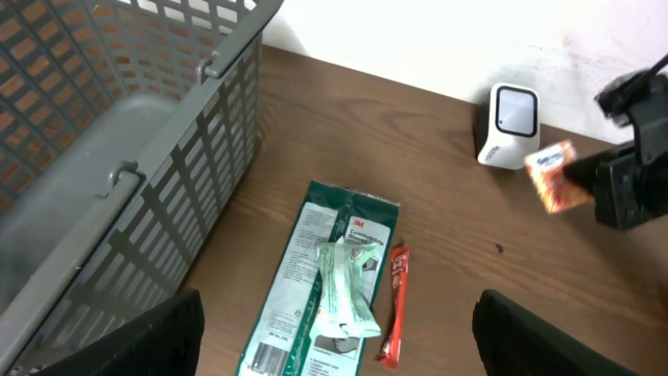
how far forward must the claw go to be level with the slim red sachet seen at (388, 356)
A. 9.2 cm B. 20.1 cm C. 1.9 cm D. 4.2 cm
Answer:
B. 20.1 cm
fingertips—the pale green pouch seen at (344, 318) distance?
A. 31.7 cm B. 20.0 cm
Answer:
A. 31.7 cm
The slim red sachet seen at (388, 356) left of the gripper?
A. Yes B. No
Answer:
B. No
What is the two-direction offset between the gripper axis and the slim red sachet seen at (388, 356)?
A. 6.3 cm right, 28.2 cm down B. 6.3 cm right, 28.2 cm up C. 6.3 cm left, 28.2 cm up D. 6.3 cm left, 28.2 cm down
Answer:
A. 6.3 cm right, 28.2 cm down
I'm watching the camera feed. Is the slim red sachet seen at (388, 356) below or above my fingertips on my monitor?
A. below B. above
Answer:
A. below
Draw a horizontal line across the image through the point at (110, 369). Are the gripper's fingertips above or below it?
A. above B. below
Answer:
A. above
